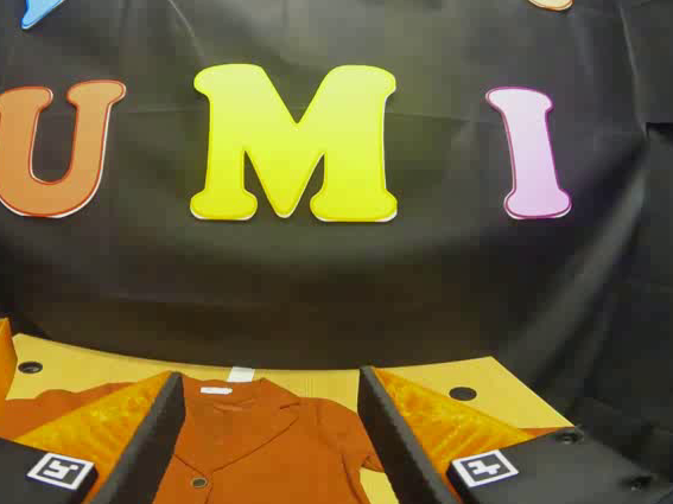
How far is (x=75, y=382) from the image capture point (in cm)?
56.2

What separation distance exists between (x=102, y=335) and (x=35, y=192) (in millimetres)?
374

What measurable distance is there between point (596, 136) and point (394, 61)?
55.9 centimetres

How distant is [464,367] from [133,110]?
93.7 centimetres

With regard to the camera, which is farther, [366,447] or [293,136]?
[293,136]

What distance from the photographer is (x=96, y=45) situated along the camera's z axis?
1.783ft

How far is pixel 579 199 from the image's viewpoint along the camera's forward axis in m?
0.76

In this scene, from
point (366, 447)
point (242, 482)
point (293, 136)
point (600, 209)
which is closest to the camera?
point (242, 482)

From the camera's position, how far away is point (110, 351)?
0.72 m

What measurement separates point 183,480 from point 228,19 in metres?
0.89

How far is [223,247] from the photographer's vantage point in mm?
638

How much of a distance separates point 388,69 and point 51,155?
68.9 cm

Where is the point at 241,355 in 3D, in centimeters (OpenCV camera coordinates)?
(-19.0, 25.0, 75.4)

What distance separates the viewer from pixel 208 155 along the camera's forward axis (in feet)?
2.00

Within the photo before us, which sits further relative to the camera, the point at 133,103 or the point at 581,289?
the point at 581,289

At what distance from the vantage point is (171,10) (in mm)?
564

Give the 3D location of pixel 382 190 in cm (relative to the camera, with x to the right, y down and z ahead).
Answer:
(8.4, -12.2, 66.7)

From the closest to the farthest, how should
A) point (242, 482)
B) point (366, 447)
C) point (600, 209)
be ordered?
point (242, 482)
point (366, 447)
point (600, 209)

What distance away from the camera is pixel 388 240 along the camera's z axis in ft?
2.25

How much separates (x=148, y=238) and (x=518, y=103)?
0.81 metres

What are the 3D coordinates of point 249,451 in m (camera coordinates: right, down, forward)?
(-0.109, 0.333, 0.473)

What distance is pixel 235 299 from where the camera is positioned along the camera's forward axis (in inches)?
26.69

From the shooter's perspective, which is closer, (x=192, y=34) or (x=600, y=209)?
(x=192, y=34)
